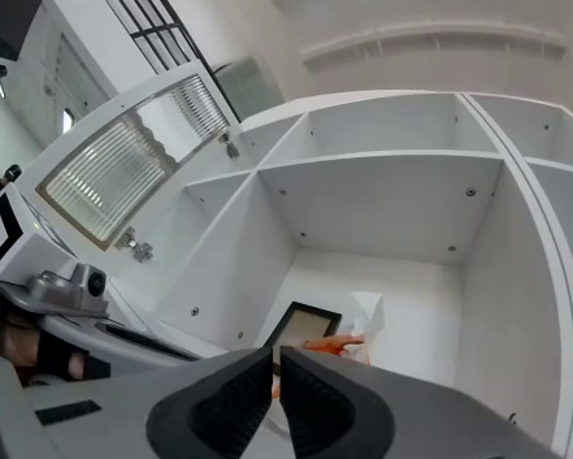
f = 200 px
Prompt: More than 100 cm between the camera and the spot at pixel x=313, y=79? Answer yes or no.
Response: yes

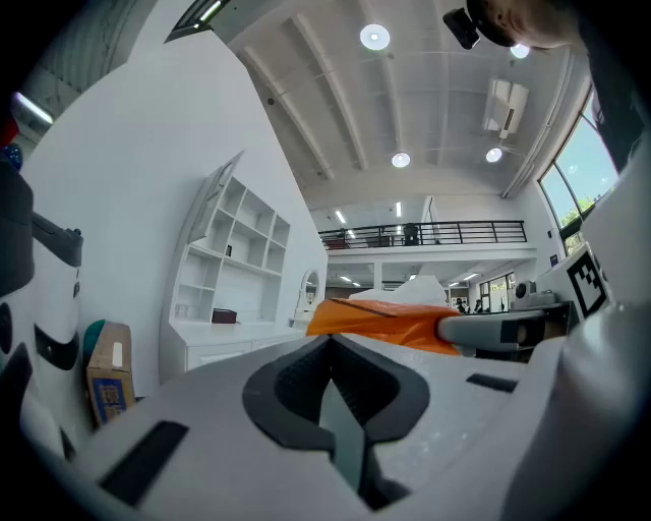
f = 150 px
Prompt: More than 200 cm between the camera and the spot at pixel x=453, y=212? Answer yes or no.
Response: yes

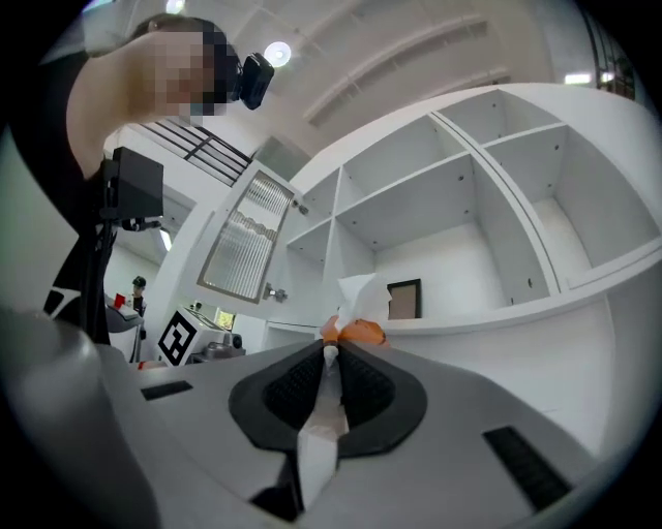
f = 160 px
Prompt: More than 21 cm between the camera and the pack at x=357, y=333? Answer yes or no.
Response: no

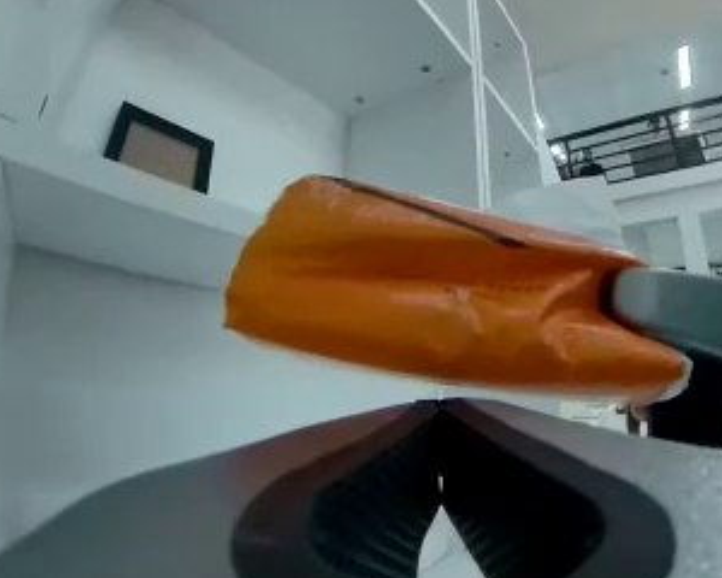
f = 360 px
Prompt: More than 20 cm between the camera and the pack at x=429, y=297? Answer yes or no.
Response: no

